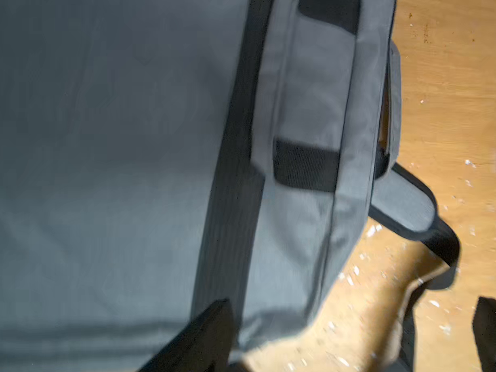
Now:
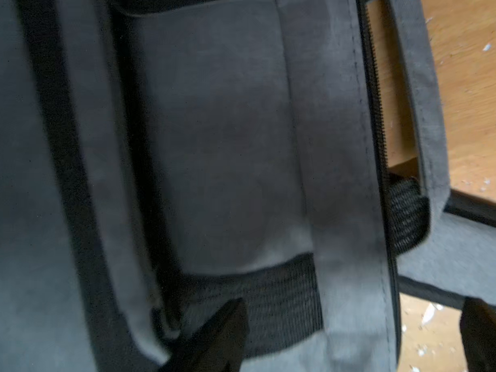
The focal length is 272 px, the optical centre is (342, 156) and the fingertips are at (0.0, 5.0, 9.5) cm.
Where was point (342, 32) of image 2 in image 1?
[377, 60]
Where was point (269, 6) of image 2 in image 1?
[351, 38]
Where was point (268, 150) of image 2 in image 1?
[336, 93]
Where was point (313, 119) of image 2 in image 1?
[359, 88]
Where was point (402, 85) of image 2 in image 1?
[387, 102]
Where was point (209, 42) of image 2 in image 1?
[324, 40]
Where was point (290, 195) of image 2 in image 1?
[339, 117]
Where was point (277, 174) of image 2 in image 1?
[336, 105]
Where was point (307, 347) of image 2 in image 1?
[324, 199]
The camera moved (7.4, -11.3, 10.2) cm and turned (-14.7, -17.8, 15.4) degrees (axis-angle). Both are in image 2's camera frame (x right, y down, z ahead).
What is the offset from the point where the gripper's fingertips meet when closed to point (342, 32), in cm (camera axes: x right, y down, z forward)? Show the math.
In image 1: (377, 60)
Lens distortion: small
Without the rotation = (377, 60) rotated by (14.7, 17.8, -15.4) degrees = (436, -62)
Shift in x = 436 - 342 = 94 px
Pixels from centre = 436 - 342 = 94 px
Depth = (focal length × move right - pixels from centre × move ahead) / shift = (272 × 7.4 - 94 × 10.2) / 94 = (2012.8 - 958.8) / 94 = 1054 / 94 = 11.2 cm
Right of the camera ≈ 0.0 cm
Down from the camera ≈ -4.8 cm
From the fingertips = (right, down, depth) - fingertips = (0.0, -4.8, 11.2) - (0.0, 5.0, 9.5) = (0.0, -9.8, 1.7) cm
Between the fingers? no
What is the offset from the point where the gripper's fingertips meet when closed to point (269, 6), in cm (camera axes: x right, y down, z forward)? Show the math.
In image 1: (351, 38)
Lens distortion: small
Without the rotation = (351, 38) rotated by (14.7, 17.8, -15.4) degrees = (397, -76)
Shift in x = 397 - 269 = 128 px
Pixels from centre = 397 - 342 = 55 px
Depth = (focal length × move right - pixels from centre × move ahead) / shift = (272 × 7.4 - 55 × 10.2) / 128 = (2012.8 - 561) / 128 = 1451.8 / 128 = 11.3 cm
Right of the camera ≈ -3.0 cm
Down from the camera ≈ -5.9 cm
From the fingertips = (right, down, depth) - fingertips = (-3.0, -5.9, 11.3) - (0.0, 5.0, 9.5) = (-3.0, -10.9, 1.8) cm
Between the fingers? no
